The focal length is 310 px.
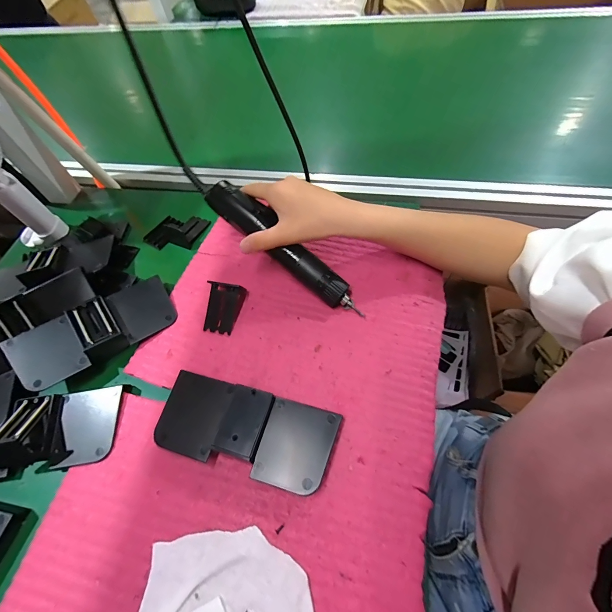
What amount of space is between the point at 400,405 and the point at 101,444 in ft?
0.95

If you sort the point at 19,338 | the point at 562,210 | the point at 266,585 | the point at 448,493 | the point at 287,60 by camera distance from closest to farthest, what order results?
1. the point at 266,585
2. the point at 19,338
3. the point at 448,493
4. the point at 562,210
5. the point at 287,60

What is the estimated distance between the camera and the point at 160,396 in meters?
0.33

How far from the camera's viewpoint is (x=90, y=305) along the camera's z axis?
13.88 inches

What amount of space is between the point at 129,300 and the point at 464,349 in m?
0.94

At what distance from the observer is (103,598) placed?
24.4 centimetres

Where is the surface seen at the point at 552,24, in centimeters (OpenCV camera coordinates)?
(55.6, -63.5, 70.4)

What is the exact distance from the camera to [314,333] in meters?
0.35

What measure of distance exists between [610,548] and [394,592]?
140 millimetres

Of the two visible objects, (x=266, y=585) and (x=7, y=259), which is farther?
(x=7, y=259)

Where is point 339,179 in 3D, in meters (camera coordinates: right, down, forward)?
(0.052, -0.198, 0.489)

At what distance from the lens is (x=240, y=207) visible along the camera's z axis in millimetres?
360

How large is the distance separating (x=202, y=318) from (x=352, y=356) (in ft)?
0.59

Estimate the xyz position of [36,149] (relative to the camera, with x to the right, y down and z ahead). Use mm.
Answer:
(-389, -225, 451)

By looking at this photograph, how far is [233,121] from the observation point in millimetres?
1118

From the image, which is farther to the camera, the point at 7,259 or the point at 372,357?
the point at 7,259

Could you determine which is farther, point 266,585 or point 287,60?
point 287,60

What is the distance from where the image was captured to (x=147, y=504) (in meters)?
0.28

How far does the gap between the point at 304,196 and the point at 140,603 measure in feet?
1.24

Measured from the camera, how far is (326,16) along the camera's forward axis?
0.82 metres

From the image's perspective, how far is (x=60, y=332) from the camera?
33.7 centimetres

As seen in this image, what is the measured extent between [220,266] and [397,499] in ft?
1.05

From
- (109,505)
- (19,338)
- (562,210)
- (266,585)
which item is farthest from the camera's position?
(562,210)
